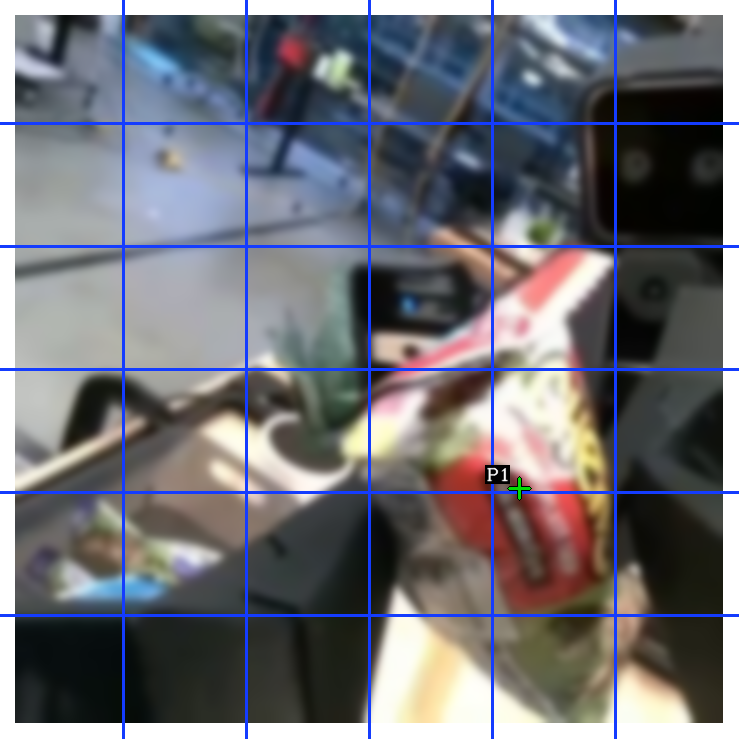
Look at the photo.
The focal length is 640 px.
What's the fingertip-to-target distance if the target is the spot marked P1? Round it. 1 inch.
